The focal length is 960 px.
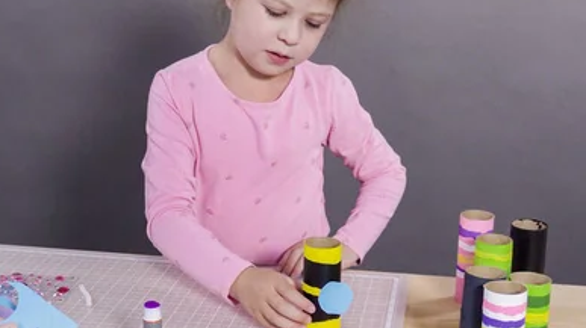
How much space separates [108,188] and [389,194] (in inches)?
46.8

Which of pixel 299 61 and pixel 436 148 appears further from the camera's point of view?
pixel 436 148

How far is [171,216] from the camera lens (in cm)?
152

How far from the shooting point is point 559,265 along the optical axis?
259cm

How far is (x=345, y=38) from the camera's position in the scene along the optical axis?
8.23 feet

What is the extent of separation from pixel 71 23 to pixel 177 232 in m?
1.30

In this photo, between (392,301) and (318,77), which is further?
(318,77)

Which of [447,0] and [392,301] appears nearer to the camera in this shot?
[392,301]

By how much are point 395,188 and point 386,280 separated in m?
0.27

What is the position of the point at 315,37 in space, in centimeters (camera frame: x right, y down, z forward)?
(4, -21, 156)

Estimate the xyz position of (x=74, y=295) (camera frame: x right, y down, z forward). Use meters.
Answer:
(-0.33, 0.20, 1.42)

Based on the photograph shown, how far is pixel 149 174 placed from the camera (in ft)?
5.21

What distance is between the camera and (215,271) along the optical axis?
1.40 meters

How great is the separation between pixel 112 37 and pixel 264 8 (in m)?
1.17

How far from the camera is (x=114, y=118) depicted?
2637 mm

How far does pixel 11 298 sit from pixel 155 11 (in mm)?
1422

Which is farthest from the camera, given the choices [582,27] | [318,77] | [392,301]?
[582,27]

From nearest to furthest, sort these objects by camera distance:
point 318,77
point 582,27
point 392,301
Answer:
point 392,301 < point 318,77 < point 582,27

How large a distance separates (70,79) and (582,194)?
1411 mm

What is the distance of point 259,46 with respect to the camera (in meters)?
1.57

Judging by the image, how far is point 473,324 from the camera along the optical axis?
117cm

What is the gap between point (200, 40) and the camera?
2.57 meters

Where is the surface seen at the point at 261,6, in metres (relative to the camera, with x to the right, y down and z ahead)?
(-0.05, -0.25, 1.53)
